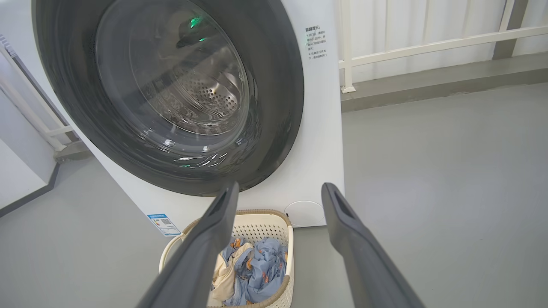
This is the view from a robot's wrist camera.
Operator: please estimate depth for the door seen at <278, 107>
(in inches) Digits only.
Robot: 13.5
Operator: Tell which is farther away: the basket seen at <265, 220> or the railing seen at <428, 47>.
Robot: railing
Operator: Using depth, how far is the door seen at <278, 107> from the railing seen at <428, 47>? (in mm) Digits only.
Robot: 1107
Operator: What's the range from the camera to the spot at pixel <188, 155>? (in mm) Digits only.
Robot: 466
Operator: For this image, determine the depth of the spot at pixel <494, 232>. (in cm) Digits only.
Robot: 45.4
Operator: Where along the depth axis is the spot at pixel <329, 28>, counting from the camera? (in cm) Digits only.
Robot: 30.8
